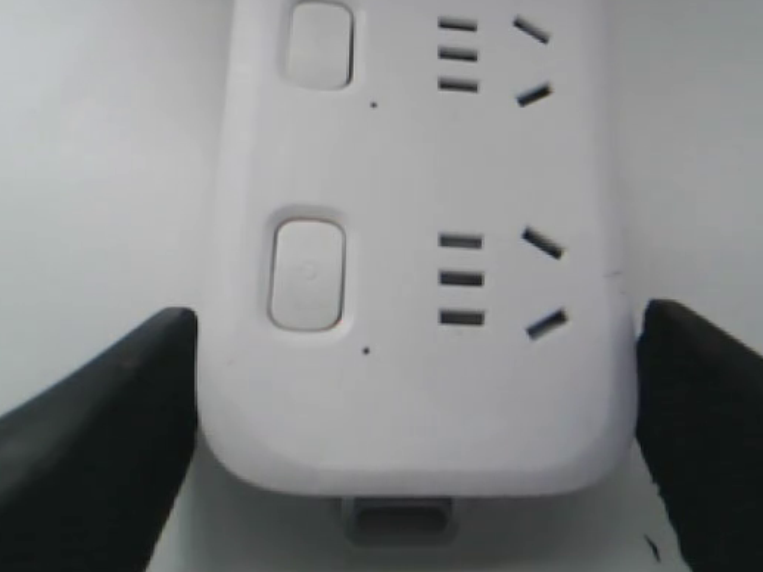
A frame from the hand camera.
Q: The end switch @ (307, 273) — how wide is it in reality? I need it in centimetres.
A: about 1.2 centimetres
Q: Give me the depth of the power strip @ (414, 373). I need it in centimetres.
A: about 11.3 centimetres
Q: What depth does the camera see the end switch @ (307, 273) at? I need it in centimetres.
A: about 11.6 centimetres
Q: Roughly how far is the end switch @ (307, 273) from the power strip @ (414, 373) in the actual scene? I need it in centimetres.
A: about 2.3 centimetres
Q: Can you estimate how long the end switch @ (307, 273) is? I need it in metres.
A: about 0.018 metres
